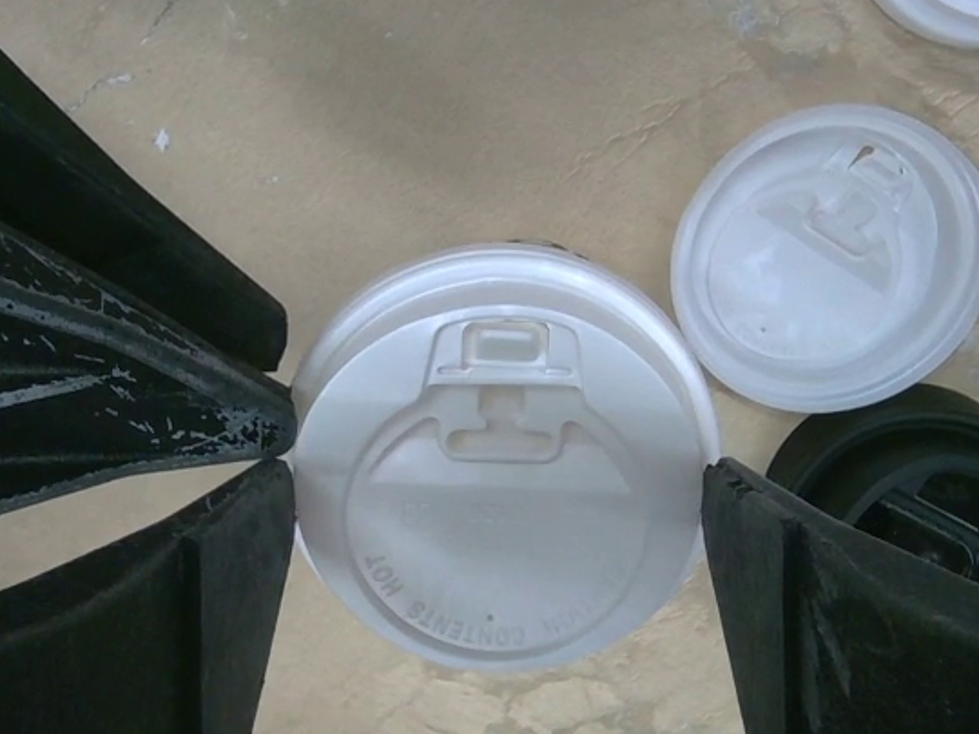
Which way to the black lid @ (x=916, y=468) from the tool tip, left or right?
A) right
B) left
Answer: A
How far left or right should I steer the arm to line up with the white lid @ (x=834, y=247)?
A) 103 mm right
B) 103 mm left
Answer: A
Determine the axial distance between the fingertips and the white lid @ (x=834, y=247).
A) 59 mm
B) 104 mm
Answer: B
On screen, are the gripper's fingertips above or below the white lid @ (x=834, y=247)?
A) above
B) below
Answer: B
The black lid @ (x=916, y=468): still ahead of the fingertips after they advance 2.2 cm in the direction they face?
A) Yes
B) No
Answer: A
